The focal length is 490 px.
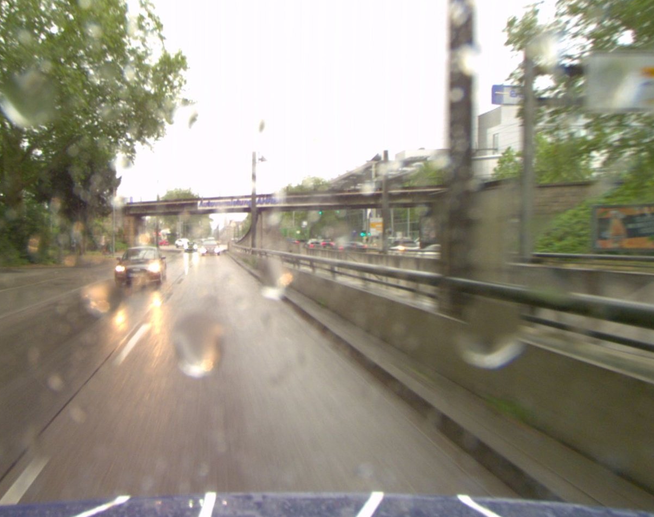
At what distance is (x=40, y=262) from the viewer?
2707cm

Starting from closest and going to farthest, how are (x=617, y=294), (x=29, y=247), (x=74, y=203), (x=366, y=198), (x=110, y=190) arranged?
1. (x=617, y=294)
2. (x=29, y=247)
3. (x=74, y=203)
4. (x=110, y=190)
5. (x=366, y=198)

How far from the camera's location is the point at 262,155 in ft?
94.5

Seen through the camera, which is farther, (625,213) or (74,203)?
(74,203)

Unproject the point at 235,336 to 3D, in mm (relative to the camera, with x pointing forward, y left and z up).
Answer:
(8505, 1682, -1369)

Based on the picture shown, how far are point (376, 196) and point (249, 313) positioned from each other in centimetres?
4205

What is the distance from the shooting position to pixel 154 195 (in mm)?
61710

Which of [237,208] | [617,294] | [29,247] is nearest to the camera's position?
[617,294]

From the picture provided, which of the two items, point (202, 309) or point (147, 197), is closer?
point (202, 309)

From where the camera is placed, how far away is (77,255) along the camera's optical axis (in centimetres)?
3897

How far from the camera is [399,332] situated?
6.38 metres

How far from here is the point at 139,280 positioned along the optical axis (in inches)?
653

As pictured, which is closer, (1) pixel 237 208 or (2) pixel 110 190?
(2) pixel 110 190

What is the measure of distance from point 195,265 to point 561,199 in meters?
30.7

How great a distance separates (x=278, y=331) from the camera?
9028mm

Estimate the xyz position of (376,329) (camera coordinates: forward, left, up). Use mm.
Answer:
(7163, -553, -977)

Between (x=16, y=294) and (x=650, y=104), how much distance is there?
66.5ft

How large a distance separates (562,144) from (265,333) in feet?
94.2

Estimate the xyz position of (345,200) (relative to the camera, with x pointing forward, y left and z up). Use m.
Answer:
(53.27, -1.16, 6.04)

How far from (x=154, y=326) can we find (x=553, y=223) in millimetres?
38562

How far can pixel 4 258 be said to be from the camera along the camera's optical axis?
24808 mm

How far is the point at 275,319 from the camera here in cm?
1050

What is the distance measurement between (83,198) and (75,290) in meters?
29.4
